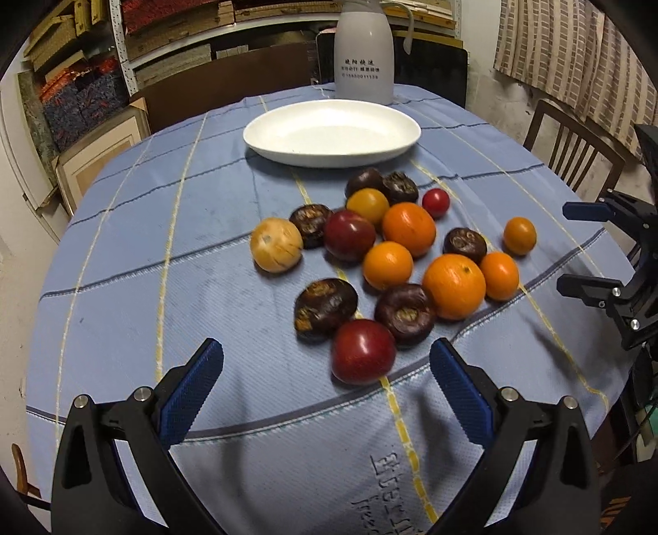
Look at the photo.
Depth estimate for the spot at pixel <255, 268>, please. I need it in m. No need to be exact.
0.21 m.

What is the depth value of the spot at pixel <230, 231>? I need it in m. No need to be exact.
0.24 m.

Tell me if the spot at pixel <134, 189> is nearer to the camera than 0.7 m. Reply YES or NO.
YES.

